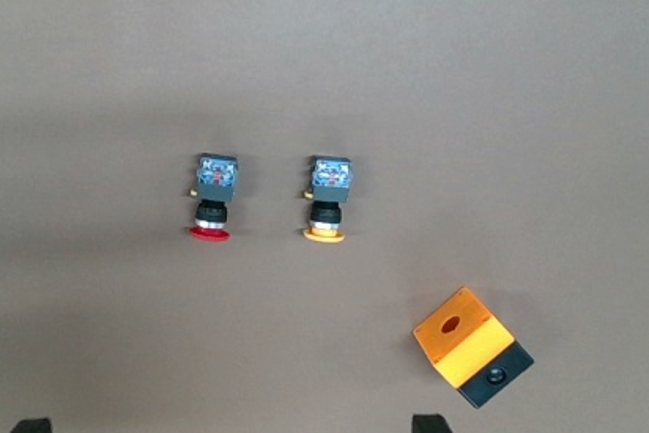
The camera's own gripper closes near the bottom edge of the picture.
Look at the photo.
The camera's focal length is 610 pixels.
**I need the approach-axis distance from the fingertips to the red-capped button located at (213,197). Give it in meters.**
0.394 m

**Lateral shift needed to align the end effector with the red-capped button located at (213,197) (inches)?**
Left: 1.5 in

